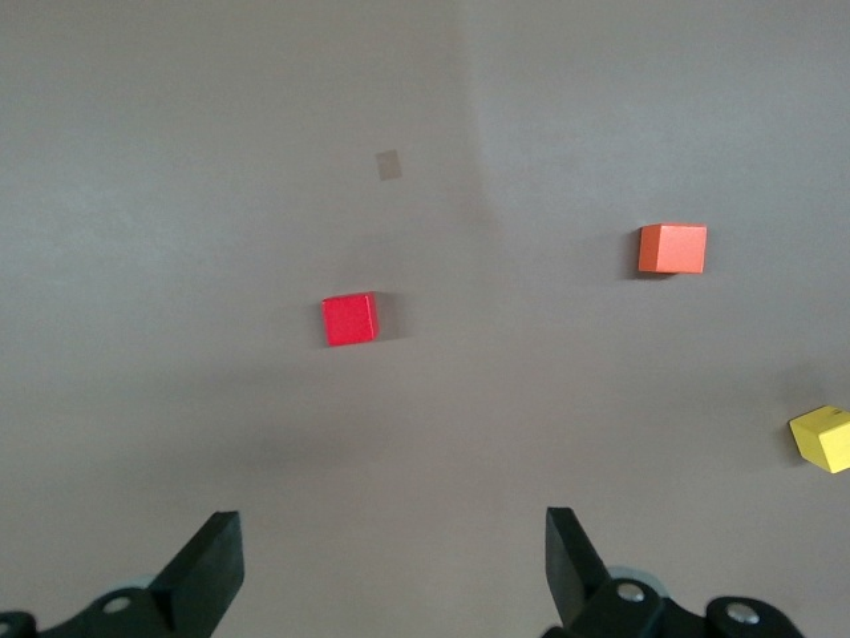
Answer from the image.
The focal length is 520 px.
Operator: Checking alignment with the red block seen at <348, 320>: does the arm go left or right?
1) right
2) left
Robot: 2
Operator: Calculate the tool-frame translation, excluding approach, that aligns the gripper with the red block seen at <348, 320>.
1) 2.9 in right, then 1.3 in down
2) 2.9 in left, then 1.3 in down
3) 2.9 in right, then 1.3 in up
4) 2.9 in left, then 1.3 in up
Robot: 4
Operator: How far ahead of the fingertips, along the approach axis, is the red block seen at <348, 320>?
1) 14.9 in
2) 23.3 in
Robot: 1
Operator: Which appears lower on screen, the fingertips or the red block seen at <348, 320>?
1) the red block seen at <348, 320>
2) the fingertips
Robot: 2
